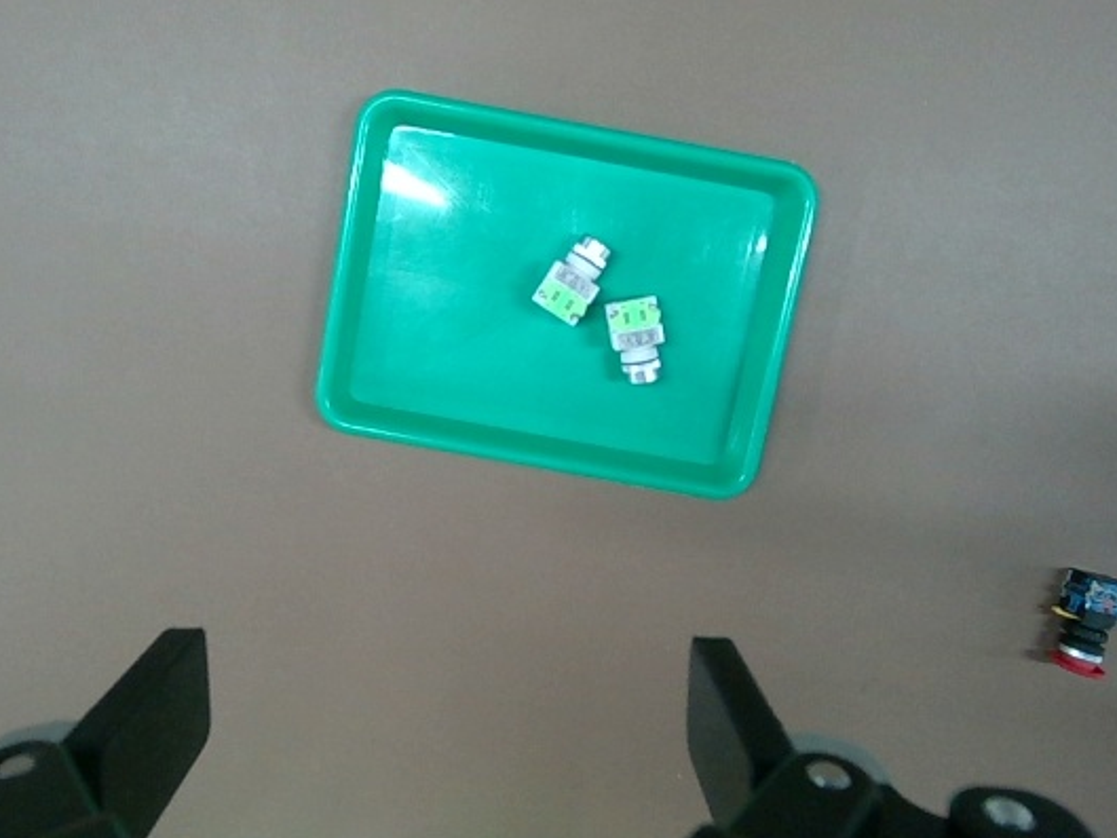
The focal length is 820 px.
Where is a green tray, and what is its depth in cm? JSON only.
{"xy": [467, 197], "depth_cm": 61.3}
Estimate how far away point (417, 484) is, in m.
0.646
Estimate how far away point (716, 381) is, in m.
0.632
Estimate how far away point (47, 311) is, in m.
0.628
